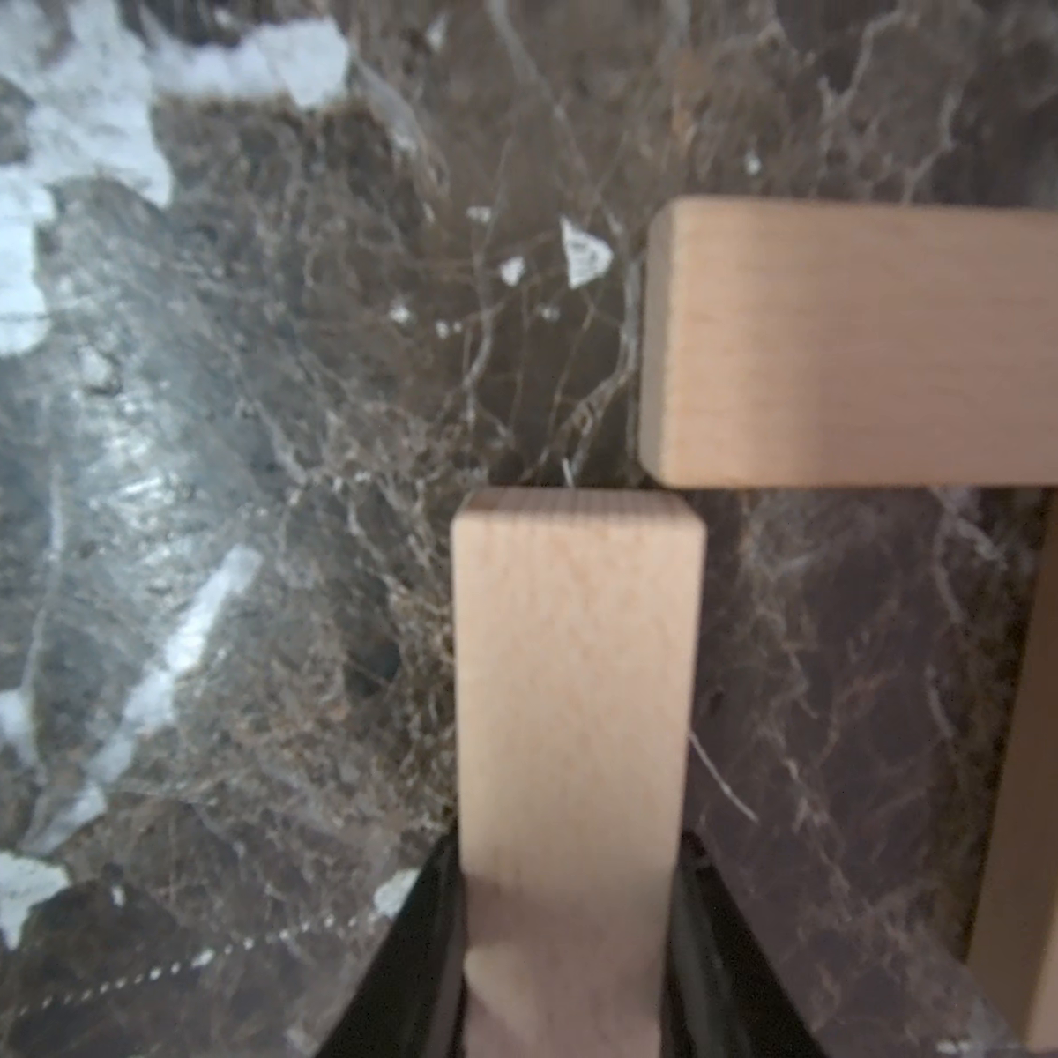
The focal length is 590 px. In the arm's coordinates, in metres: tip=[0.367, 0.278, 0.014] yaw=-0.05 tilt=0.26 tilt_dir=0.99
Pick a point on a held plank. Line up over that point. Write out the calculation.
Held plank: pixel (575, 685)
Going straight down, the gripper lands at: (566, 868)
Error right in the picture ~ -0.001 m
Error up in the picture ~ 0.038 m
Picture right, in the arm's axes = (cos(yaw), sin(yaw)) = (cos(-0.05), sin(-0.05)) = (0.999, -0.050)
Picture up, in the arm's axes = (-sin(yaw), cos(yaw)) = (0.050, 0.999)
Move = error right * picture right + error up * picture up = -0.001 * (0.999, -0.050) + 0.038 * (0.050, 0.999) = (0.001, 0.038) m
Target = tip + move = (0.367, 0.278) + (0.001, 0.038) = (0.368, 0.316) m
Distance to move = sqrt(0.001**2 + 0.038**2) = 0.038 m
Lined up already (within 0.02 m)? 0.038 >= 0.02, so no
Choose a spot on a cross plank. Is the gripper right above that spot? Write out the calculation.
Cross plank: pixel (1007, 337)
Going straight down, the gripper lands at: (566, 868)
Error right in the picture ~ 0.048 m
Error up in the picture ~ 0.077 m
Picture right, in the arm's axes = (cos(yaw), sin(yaw)) = (cos(-0.05), sin(-0.05)) = (0.999, -0.050)
Picture up, in the arm's axes = (-sin(yaw), cos(yaw)) = (0.050, 0.999)
Move = error right * picture right + error up * picture up = 0.048 * (0.999, -0.050) + 0.077 * (0.050, 0.999) = (0.052, 0.075) m
Target = tip + move = (0.367, 0.278) + (0.052, 0.075) = (0.419, 0.353) m
Distance to move = sqrt(0.052**2 + 0.075**2) = 0.091 m
Lined up (within 0.02 m)? 0.091 >= 0.02, so no
